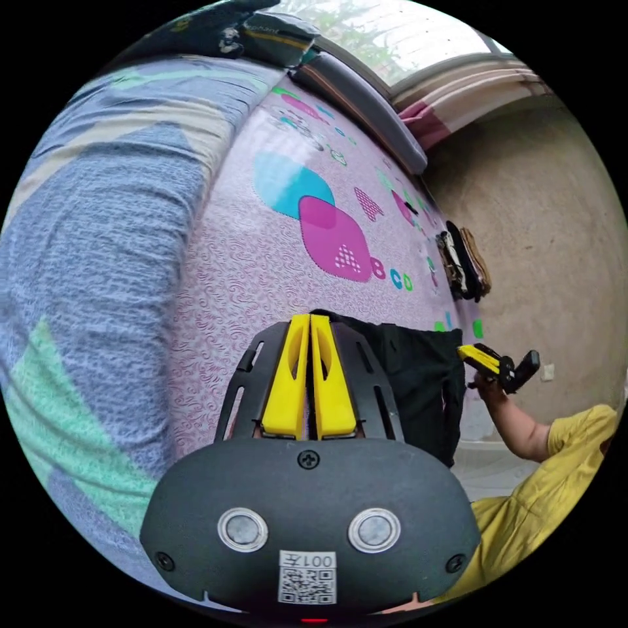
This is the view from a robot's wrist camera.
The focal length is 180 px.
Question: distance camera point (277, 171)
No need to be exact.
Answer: 211 mm

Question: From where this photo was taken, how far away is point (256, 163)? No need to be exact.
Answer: 189 mm

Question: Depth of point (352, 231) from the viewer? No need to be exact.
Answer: 293 mm

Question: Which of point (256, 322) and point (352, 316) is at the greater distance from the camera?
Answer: Point (352, 316)

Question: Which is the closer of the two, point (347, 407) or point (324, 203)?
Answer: Point (347, 407)

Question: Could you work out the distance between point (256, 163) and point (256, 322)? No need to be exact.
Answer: 221 mm

